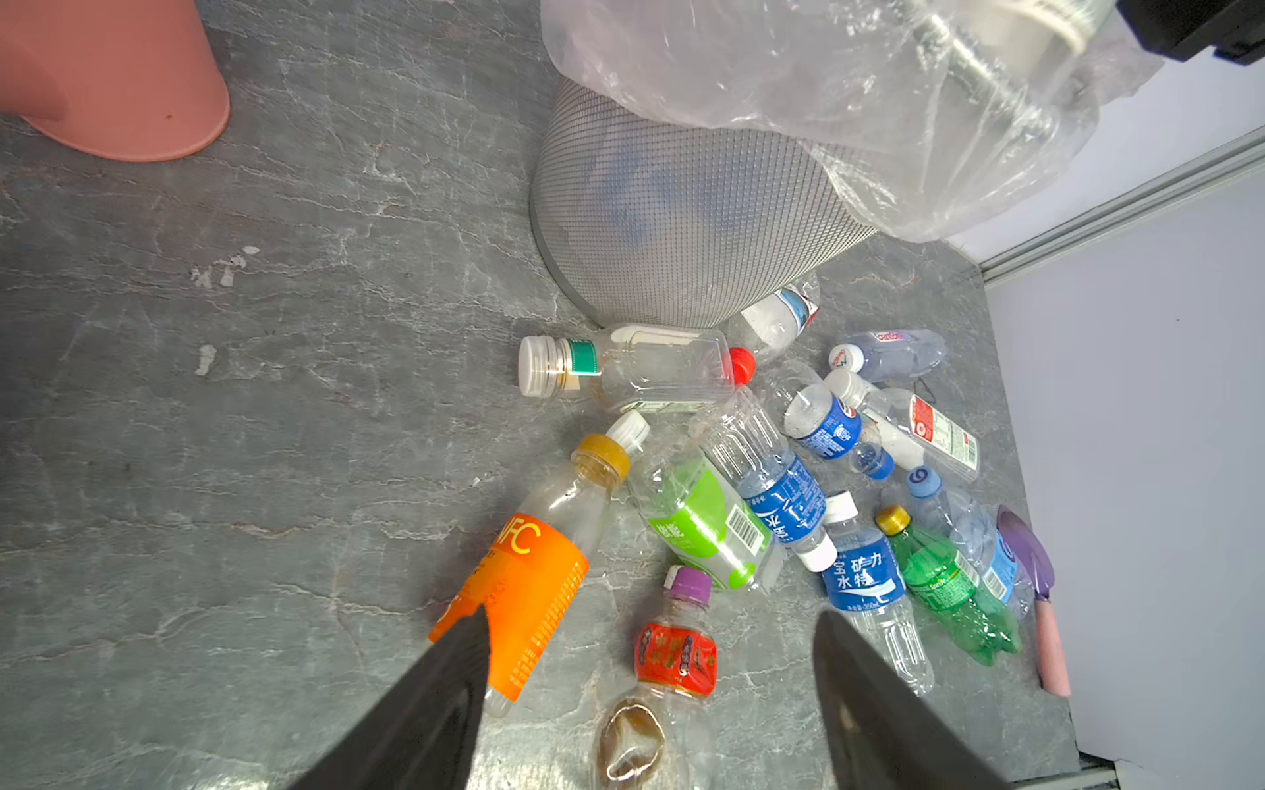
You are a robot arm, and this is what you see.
Question: where is the red label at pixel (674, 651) relative to the camera? answer as x, y, z in millimeters, using x right, y down, z forward.
Answer: (22, 159, 289)

Question: Compute the position of the purple trowel relative to the camera in millimeters. Axis convention: x right, y down, z forward.
Answer: (512, 173, 605)

